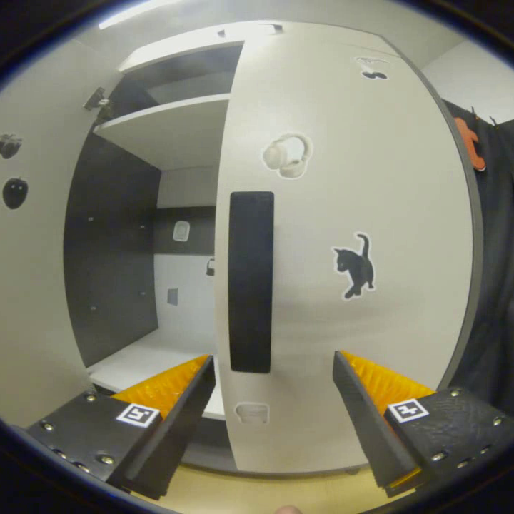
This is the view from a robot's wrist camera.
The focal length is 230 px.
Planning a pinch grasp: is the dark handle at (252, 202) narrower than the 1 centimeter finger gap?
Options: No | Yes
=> No
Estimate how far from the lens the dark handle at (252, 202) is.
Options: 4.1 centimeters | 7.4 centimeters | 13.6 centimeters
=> 13.6 centimeters
